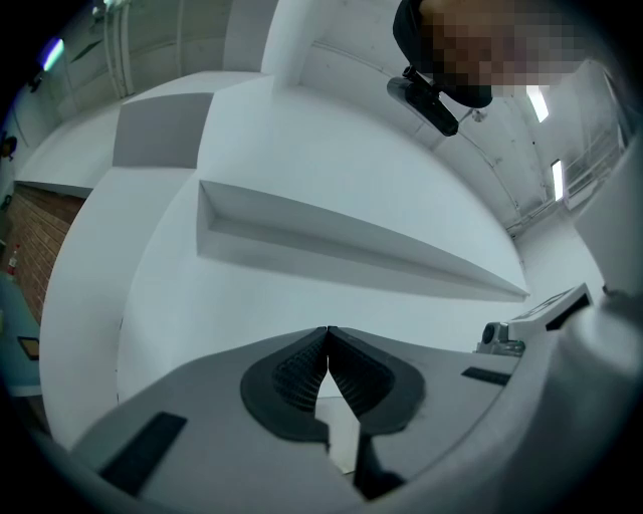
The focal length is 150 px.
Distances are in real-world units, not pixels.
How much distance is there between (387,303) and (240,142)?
739 millimetres

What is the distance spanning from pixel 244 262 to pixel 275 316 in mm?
179

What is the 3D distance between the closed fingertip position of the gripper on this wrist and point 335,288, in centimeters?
36.8

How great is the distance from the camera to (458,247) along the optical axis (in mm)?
562

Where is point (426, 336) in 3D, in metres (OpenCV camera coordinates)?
(0.424, 0.332, 0.515)

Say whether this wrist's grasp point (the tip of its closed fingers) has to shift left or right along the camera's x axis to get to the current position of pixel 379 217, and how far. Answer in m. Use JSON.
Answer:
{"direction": "right", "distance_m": 0.158}

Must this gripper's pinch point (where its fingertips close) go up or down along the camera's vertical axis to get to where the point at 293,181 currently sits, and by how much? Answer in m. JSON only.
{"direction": "up", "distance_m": 0.258}

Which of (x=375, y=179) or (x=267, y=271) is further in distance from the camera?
(x=375, y=179)

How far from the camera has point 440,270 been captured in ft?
2.245

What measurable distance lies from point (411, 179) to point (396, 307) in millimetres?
613

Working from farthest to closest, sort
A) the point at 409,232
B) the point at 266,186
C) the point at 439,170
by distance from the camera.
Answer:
the point at 439,170
the point at 409,232
the point at 266,186

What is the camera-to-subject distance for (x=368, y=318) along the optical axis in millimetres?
469

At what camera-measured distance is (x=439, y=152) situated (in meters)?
1.271

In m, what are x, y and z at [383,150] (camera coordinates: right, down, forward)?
(0.318, -0.574, 0.686)

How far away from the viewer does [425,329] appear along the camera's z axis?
527mm

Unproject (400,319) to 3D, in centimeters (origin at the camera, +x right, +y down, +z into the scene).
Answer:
(28.4, 23.5, 50.6)

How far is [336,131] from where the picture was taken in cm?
61.0

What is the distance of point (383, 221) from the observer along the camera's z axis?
43.1cm

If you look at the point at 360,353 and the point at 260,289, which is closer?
the point at 360,353

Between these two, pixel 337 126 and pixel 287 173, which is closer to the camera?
pixel 287 173

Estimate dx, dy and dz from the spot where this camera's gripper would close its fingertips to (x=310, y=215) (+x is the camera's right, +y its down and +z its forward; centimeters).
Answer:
(-4.3, -16.8, 29.8)

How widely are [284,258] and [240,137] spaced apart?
1.399 ft

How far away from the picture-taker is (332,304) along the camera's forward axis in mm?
451

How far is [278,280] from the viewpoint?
426 millimetres

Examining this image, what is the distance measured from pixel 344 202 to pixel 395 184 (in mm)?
320

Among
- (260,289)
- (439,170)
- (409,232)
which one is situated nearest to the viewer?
(260,289)

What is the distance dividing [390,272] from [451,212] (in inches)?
21.99
